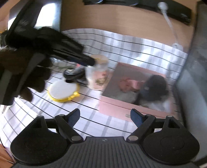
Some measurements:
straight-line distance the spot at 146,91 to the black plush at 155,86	2.9 centimeters
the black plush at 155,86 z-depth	23.0 centimeters
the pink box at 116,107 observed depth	22.2 centimeters
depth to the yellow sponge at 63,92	28.1 centimeters
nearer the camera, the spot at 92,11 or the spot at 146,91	the spot at 146,91
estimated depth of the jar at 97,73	27.9 centimeters
